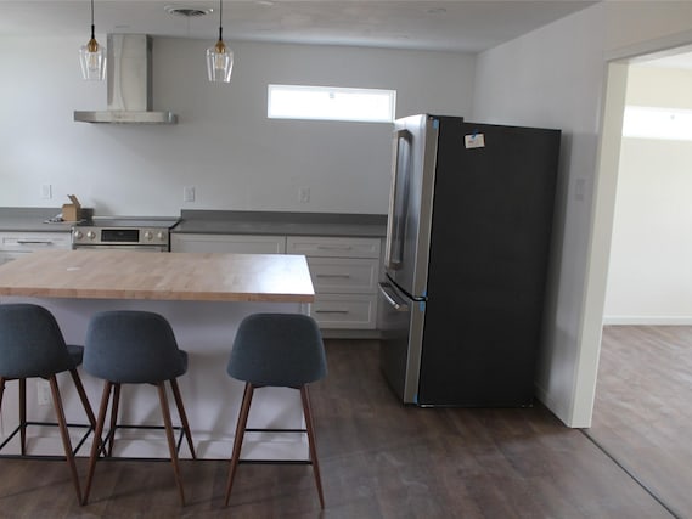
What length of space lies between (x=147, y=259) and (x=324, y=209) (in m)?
2.36

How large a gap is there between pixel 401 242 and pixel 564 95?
1292 millimetres

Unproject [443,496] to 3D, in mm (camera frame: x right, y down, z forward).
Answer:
(437, 1067, 2697)

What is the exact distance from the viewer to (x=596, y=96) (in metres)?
3.22

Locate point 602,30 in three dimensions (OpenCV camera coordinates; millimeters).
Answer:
(1346, -1201, 3171)

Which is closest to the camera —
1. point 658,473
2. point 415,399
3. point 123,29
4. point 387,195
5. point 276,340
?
point 276,340

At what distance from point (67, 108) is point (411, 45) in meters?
2.87

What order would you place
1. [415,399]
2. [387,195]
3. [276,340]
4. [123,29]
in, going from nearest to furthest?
[276,340] → [415,399] → [123,29] → [387,195]

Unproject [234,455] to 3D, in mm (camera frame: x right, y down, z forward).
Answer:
(-477, 834, 2529)

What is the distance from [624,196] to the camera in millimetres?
5498

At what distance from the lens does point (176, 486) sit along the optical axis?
2629 millimetres

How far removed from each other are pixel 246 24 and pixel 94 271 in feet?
7.34

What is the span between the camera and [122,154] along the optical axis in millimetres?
4961

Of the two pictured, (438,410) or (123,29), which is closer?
(438,410)

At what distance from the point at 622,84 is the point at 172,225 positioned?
3.24 m

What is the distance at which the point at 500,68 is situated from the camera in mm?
4609

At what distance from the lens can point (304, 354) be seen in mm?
2403

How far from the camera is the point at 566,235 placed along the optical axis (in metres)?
3.53

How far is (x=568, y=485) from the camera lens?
285 centimetres

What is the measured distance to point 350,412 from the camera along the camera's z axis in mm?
3528

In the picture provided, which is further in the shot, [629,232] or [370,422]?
[629,232]

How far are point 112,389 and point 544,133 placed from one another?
268cm
